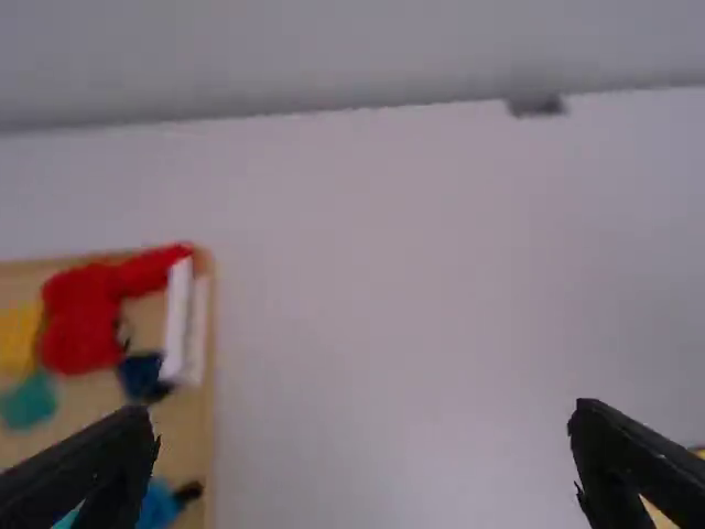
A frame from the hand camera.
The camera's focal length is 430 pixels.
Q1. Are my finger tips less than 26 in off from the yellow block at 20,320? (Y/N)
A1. Y.

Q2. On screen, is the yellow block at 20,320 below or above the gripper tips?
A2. Above.

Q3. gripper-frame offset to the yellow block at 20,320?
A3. 11.4 in left, then 4.9 in down, then 9.2 in forward.

